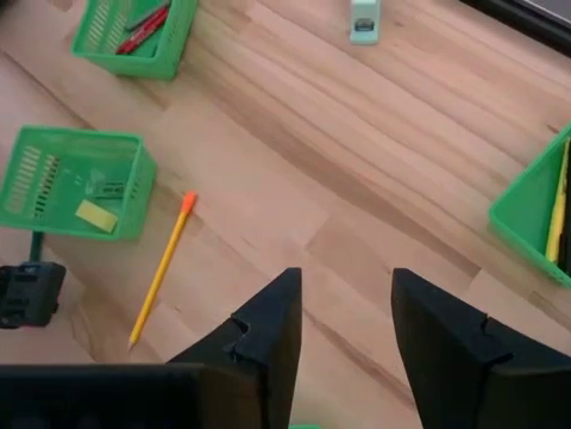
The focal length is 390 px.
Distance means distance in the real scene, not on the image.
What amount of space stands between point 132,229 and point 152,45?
246 millimetres

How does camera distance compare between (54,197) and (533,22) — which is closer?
(533,22)

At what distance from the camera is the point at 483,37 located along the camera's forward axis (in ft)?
1.38

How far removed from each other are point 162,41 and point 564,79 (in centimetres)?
43.9

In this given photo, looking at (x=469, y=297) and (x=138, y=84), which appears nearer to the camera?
(x=469, y=297)

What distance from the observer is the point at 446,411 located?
0.07m

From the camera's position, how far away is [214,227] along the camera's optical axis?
0.43 meters

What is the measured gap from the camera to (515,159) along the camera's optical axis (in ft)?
1.25

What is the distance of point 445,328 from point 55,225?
497 millimetres

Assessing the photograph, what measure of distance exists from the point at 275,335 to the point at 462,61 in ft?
1.47

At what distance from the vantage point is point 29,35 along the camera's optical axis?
0.56 m

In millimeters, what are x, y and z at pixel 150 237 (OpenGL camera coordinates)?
(-150, -26, -444)

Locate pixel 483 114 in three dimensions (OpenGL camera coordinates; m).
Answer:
(0.213, 0.107, -0.400)

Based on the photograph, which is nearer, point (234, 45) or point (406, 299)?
point (406, 299)

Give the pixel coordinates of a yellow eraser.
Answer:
[96,216]

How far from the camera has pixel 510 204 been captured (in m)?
0.37

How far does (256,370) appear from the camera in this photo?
0.06 meters

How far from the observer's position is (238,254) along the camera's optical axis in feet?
1.37
